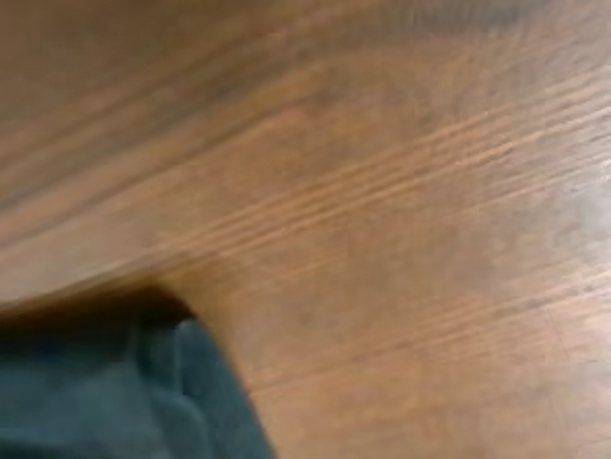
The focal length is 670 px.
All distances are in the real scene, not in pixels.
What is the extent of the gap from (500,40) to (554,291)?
6.9 cm

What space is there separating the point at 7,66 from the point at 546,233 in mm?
142

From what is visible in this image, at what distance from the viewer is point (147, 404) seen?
206 mm

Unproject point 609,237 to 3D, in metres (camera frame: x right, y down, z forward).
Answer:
(0.077, 0.002, 0.173)

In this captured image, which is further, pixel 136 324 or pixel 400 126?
pixel 136 324

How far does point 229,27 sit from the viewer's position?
15.7 cm

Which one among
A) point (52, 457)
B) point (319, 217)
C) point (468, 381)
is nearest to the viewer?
point (319, 217)

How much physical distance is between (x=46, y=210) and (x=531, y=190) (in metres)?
0.128

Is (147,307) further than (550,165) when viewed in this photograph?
Yes

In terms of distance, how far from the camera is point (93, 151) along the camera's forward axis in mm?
173

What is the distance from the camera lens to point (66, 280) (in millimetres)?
192

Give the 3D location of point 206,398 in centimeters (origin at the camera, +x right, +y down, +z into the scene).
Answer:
(-3.1, 5.3, 20.6)

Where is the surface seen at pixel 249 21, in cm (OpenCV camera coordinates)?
(-1.3, -4.8, 15.6)

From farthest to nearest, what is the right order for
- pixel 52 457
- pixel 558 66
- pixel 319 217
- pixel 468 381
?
pixel 52 457 → pixel 468 381 → pixel 319 217 → pixel 558 66

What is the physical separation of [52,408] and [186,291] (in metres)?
0.067

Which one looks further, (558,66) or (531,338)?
(531,338)

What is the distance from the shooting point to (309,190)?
6.83 inches

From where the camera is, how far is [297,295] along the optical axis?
0.188m

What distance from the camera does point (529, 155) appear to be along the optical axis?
0.541ft

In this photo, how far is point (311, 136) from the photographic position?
167 mm

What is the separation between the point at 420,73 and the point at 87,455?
16.4cm

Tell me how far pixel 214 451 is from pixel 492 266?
10.8 cm

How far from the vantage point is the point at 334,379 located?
200 millimetres
